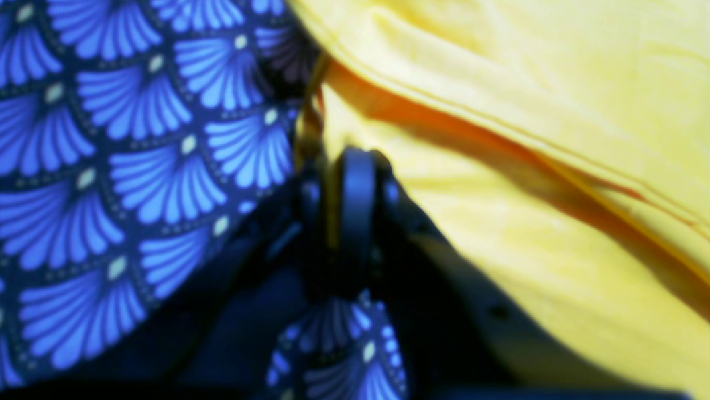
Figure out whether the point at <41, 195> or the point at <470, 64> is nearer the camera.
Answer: the point at <41, 195>
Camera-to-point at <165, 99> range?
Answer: 11 cm
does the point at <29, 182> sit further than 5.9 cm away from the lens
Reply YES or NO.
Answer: YES
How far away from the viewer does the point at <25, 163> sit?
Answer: 9 cm
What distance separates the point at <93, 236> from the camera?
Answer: 9 cm
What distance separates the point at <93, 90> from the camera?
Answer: 10 cm
